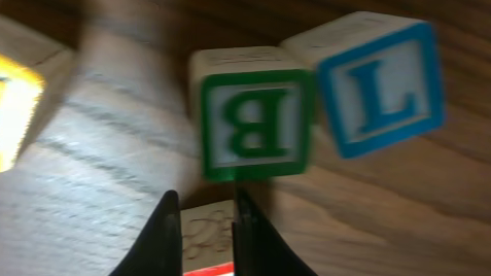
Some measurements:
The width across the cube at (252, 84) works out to 3.0 cm.
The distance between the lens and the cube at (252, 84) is 8.3 cm.
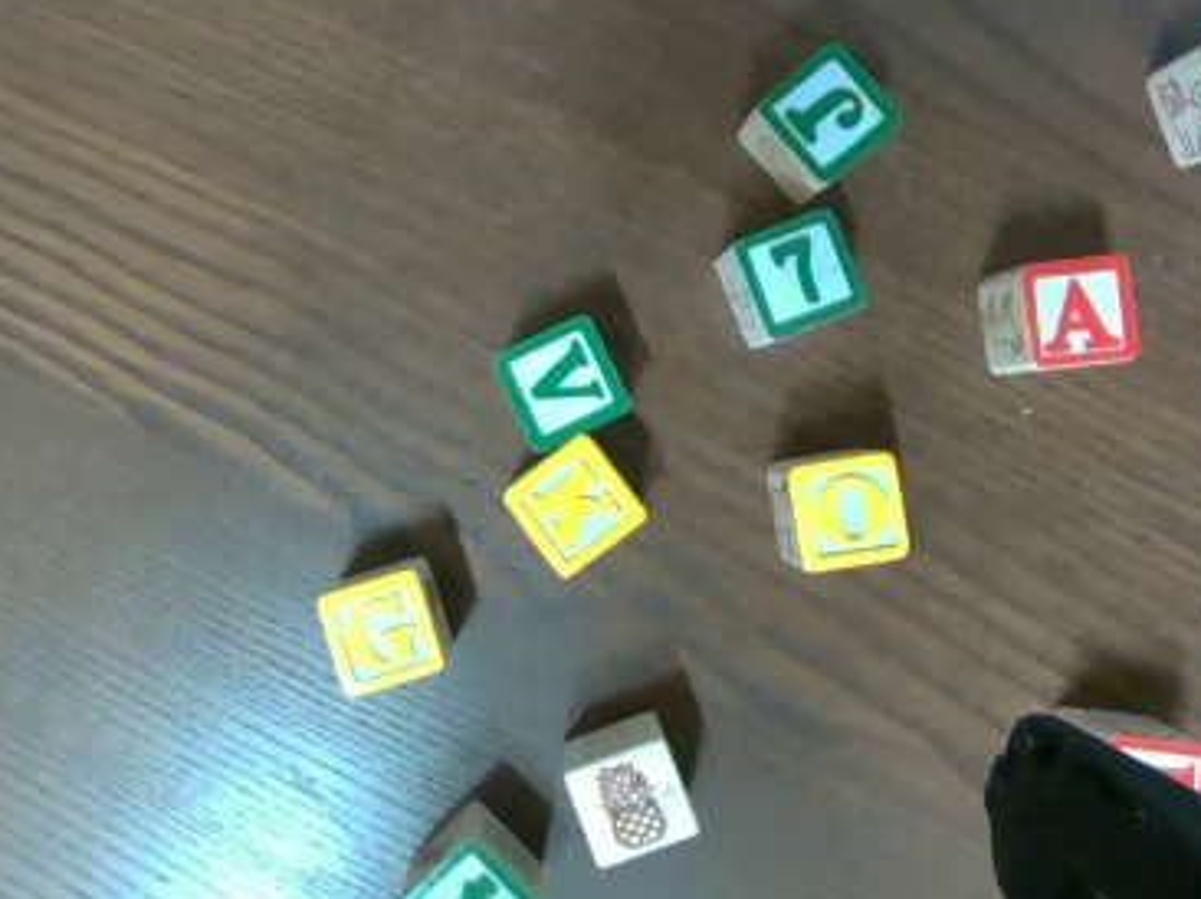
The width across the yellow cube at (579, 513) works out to 2.9 cm.
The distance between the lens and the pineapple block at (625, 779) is 29.7 cm.
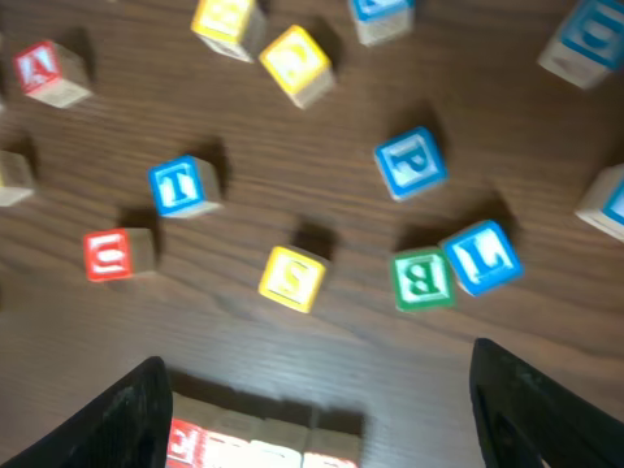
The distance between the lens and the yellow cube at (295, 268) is 24.0 cm.
